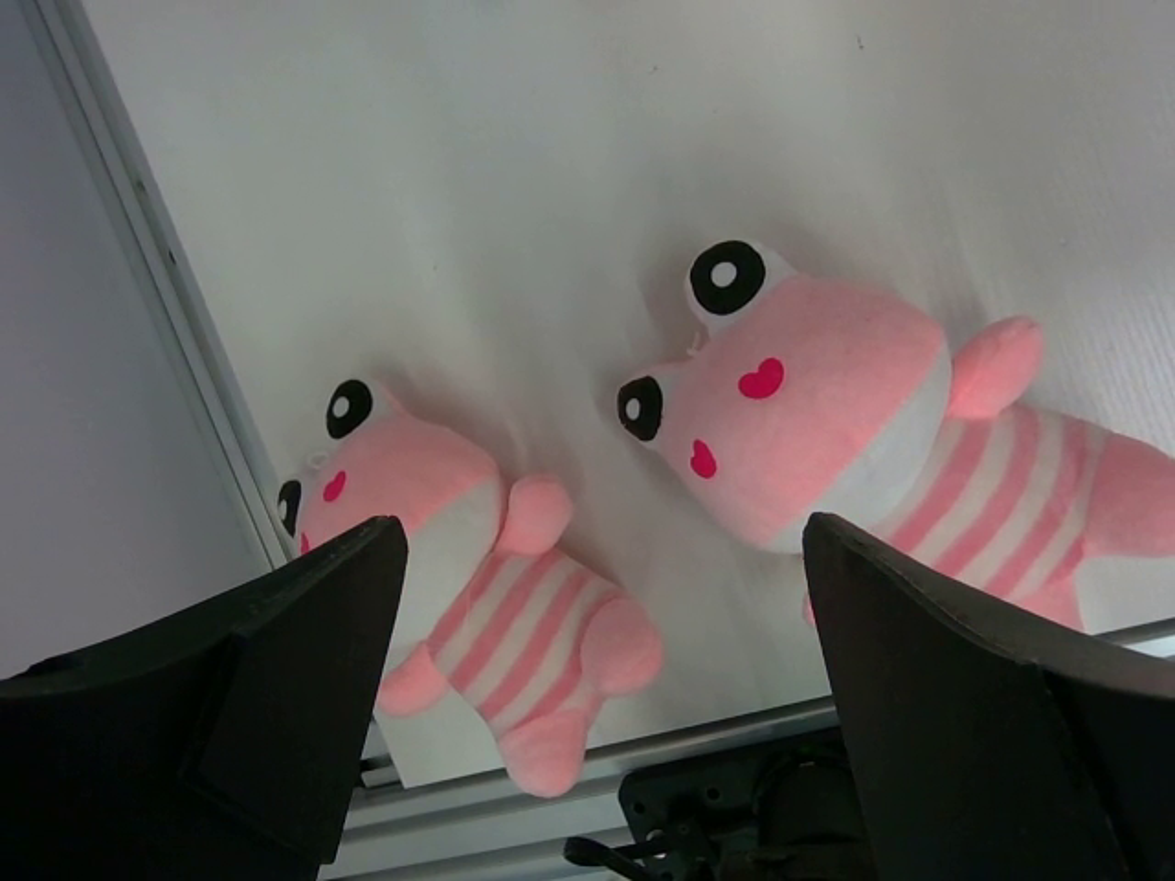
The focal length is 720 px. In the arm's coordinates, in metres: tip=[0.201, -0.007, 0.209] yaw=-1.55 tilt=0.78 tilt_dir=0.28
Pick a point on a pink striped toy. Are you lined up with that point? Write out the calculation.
Pink striped toy: at (537, 641)
Spot straight below the gripper: (687, 453)
Gap right in the image ≈ -0.065 m
Gap up in the image ≈ -0.084 m
Image right, in the arm's axes = (cos(yaw), sin(yaw)) = (cos(-1.55), sin(-1.55)) = (0.021, -1.000)
Image up, in the arm's axes = (-sin(yaw), cos(yaw)) = (1.000, 0.021)
Move = gap right × image right + gap up × image up = -0.065 × (0.021, -1.000) + (-0.084) × (1.000, 0.021) = (-0.085, 0.063) m
Target = tip + move = (0.201, -0.007) + (-0.085, 0.063) = (0.116, 0.056) m
Length of the move = √((-0.085)² + 0.063²) = 0.106 m
Lined up (within 0.02 m)? 0.106 ≥ 0.02, so no
